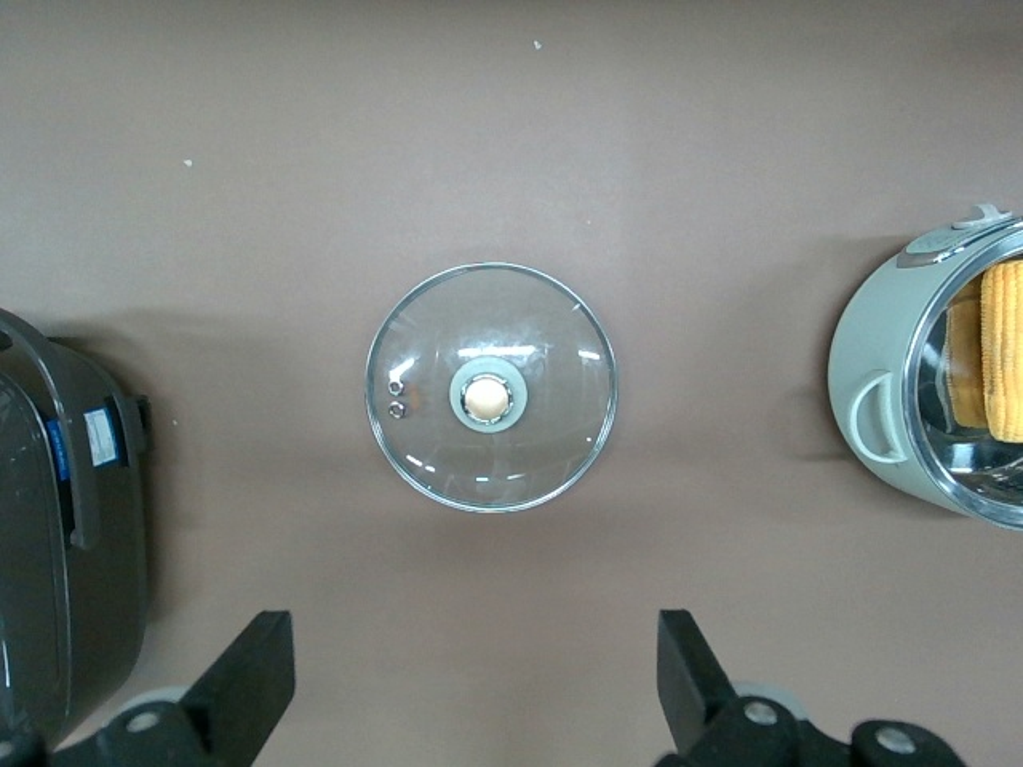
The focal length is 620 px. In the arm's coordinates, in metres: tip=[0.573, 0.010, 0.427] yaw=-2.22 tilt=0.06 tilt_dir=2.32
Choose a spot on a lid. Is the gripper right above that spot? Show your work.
Lid: pixel (491, 374)
Spot straight below the gripper: (509, 398)
Gap right in the picture ≈ -0.016 m
Gap up in the picture ≈ 0.021 m
Picture right, in the arm's axes = (cos(yaw), sin(yaw)) = (cos(-2.22), sin(-2.22)) = (-0.605, -0.797)
Picture up, in the arm's axes = (-sin(yaw), cos(yaw)) = (0.797, -0.605)
Move = gap right × picture right + gap up × picture up = -0.016 × (-0.605, -0.797) + 0.021 × (0.797, -0.605) = (0.026, 0.000) m
New position = tip + move = (0.573, 0.010) + (0.026, 0.000) = (0.599, 0.010) m
Distance to move = √(0.026² + 0.000²) = 0.026 m
Lined up (within 0.02 m)? 0.026 ≥ 0.02, so no
